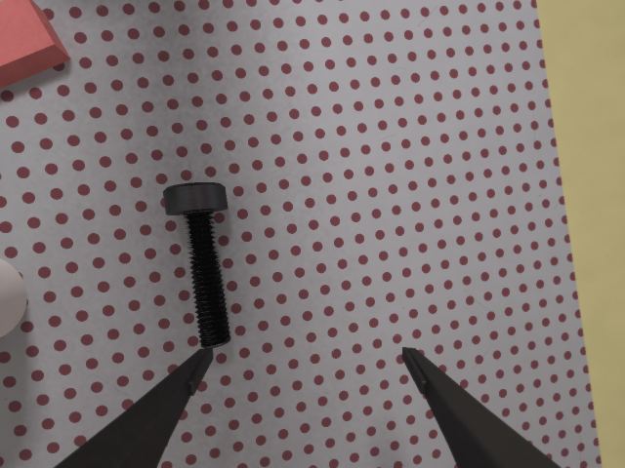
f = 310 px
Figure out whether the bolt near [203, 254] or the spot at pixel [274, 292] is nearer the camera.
bolt near [203, 254]

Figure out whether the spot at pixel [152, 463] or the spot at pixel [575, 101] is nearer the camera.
spot at pixel [152, 463]

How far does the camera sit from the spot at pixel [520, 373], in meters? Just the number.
0.262

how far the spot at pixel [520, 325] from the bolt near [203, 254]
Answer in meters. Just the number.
0.260

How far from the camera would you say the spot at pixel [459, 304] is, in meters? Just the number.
0.252

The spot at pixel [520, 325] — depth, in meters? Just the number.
0.261

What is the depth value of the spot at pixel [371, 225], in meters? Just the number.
0.240

